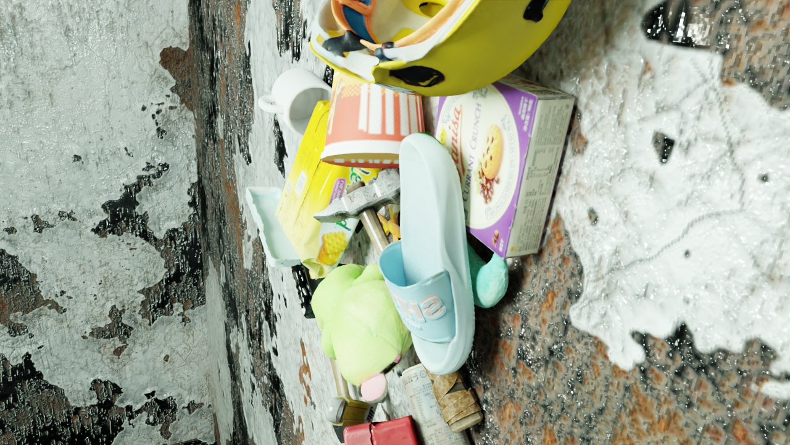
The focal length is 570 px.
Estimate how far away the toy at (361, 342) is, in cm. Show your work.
Edge pixels: (327, 274), (385, 396)
True span ≈ 17.8 cm
Apparent span = √((385 − 327)² + (396 − 274)²) = 135 px
Depth = focal length × true span / apparent span = 570 × 17.8 / 135 = 75.2 cm
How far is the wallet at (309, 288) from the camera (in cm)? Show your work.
Edge pixels: (299, 264), (314, 318)
True span ≈ 8.7 cm
Apparent span = √((314 − 299)² + (318 − 264)²) = 56 px
Depth = focal length × true span / apparent span = 570 × 8.7 / 56 = 88.6 cm
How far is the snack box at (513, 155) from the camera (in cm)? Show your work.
Edge pixels: (505, 77), (503, 257)
True span ≈ 16.6 cm
Apparent span = √((505 − 503)² + (257 − 77)²) = 180 px
Depth = focal length × true span / apparent span = 570 × 16.6 / 180 = 52.6 cm
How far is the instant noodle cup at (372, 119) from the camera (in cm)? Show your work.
Edge pixels: (327, 124), (424, 124)
True span ≈ 11.2 cm
Apparent span = 424 − 327 = 97 px
Depth = focal length × true span / apparent span = 570 × 11.2 / 97 = 65.8 cm
